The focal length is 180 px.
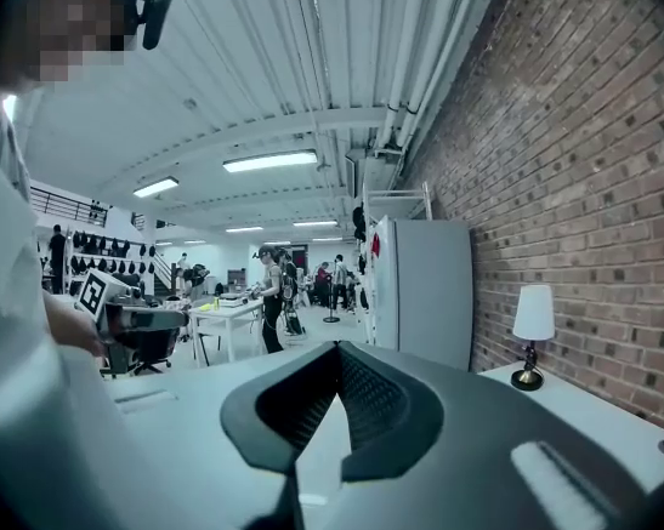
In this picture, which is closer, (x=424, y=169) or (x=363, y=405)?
(x=363, y=405)

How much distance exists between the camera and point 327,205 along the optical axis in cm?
384.7

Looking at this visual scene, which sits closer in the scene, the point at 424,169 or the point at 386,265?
the point at 386,265

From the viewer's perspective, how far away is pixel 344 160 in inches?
101.98

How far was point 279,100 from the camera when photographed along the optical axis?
1452 millimetres

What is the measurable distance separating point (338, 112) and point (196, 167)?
2487 mm

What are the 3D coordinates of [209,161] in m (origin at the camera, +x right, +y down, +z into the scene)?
(-1.947, -1.586, 2.353)

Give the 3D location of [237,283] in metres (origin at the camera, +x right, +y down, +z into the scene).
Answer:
(-2.194, 0.436, 4.034)

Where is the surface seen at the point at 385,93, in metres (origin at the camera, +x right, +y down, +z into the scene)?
(0.514, -1.697, 1.354)

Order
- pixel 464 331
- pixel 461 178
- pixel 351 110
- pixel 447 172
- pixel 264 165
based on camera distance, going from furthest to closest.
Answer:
pixel 264 165
pixel 351 110
pixel 447 172
pixel 461 178
pixel 464 331

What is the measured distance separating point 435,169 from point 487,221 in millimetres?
841

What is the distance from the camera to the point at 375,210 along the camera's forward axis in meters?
1.842

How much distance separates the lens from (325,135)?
6.585ft

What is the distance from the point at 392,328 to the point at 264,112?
94.04 inches

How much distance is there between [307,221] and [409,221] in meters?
3.158

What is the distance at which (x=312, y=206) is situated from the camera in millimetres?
3934

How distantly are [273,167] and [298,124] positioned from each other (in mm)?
1297

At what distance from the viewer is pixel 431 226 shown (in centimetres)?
98.2

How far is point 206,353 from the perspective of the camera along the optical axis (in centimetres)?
235.1

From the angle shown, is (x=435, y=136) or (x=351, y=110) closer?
(x=435, y=136)

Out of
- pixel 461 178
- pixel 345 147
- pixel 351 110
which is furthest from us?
pixel 345 147

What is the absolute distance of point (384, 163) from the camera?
2085 millimetres

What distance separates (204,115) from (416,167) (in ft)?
8.310
